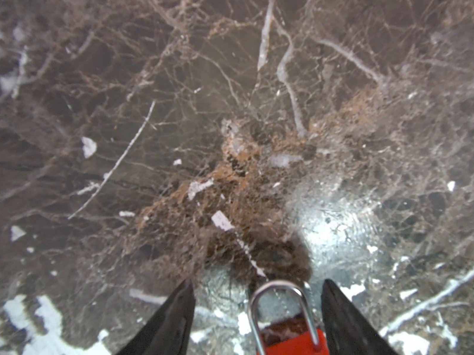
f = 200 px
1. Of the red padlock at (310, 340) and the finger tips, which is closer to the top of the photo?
the finger tips
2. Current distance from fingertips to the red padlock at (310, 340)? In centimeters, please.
4.4
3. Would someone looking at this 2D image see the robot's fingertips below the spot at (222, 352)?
no
